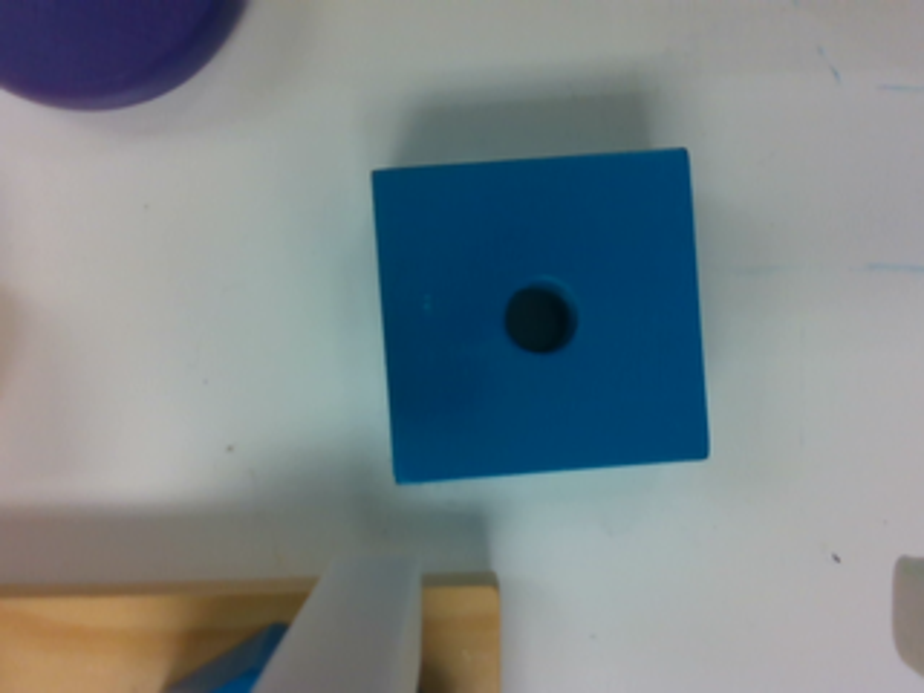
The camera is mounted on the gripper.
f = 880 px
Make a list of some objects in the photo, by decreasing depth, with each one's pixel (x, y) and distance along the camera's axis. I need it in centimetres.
- blue square block: [538, 313], 21.2 cm
- purple round object: [62, 53], 20.2 cm
- wooden board: [140, 639], 20.1 cm

